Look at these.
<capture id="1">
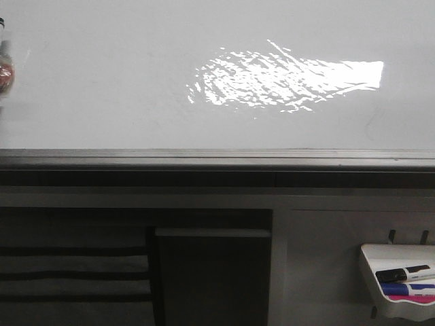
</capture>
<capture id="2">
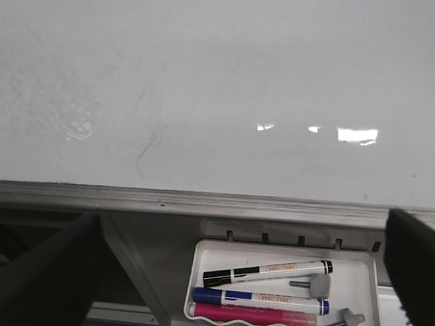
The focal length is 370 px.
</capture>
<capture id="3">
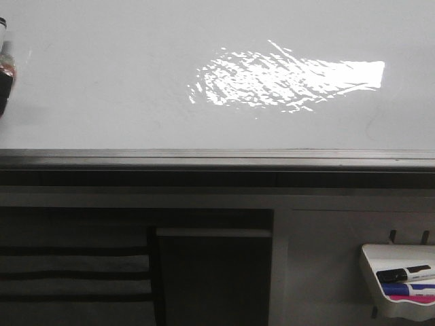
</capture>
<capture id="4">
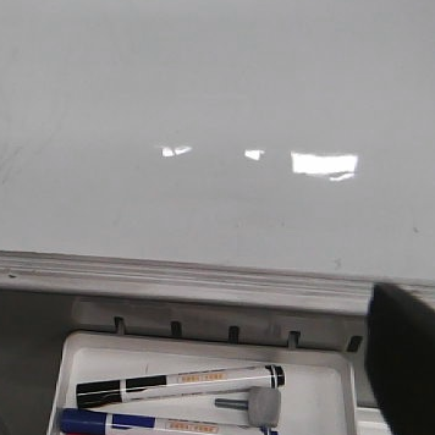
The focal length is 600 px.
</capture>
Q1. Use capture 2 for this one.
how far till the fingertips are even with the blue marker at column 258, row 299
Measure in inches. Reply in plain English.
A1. 8.1 in more.

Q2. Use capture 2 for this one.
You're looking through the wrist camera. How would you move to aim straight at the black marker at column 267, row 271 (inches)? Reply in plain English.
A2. 1.0 in to the right and 8.3 in down, roughly.

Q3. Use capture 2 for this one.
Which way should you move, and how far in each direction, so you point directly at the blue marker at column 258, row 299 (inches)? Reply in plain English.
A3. Adjust 0.6 in to the right and 8.9 in down.

